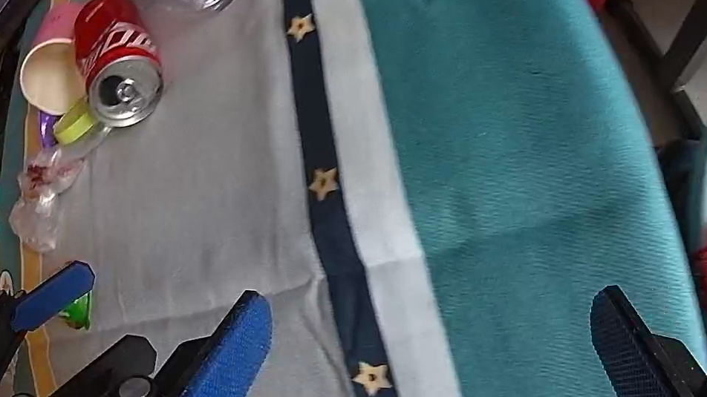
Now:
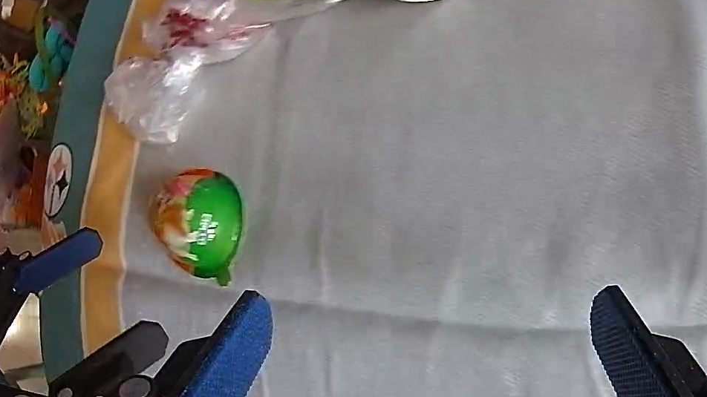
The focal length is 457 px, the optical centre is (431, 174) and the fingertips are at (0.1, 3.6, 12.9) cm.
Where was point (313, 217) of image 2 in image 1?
[113, 275]
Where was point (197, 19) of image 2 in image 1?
[42, 167]
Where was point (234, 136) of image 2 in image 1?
[79, 236]
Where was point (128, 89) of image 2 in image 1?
[20, 220]
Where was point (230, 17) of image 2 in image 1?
[59, 161]
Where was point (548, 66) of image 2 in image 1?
[195, 138]
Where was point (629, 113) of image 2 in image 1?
[232, 151]
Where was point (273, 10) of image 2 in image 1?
[79, 150]
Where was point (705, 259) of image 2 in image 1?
[280, 237]
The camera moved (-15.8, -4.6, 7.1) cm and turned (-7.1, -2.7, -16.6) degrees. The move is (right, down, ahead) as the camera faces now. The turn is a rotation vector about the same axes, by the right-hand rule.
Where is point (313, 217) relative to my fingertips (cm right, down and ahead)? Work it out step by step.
In image 1: (113, 275)
Lens distortion: too large to triangulate
Depth by eye ~ 19.0 cm
Right of the camera ~ -5.1 cm
Down from the camera ~ 1.8 cm
From the fingertips = (right, down, depth) - fingertips = (-5.1, 1.8, 19.0) - (0.1, 3.6, 12.9) = (-5.2, -1.8, 6.1) cm
If I closed now, would that point be between the fingertips? no
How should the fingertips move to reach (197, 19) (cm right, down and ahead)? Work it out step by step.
In image 1: (42, 167)
Lens distortion: too large to triangulate
Depth by eye ~ 19.5 cm
Right of the camera ~ -11.6 cm
Down from the camera ~ -7.7 cm
From the fingertips = (right, down, depth) - fingertips = (-11.6, -7.7, 19.5) - (0.1, 3.6, 12.9) = (-11.7, -11.3, 6.6) cm
If I closed now, would that point be between the fingertips? no
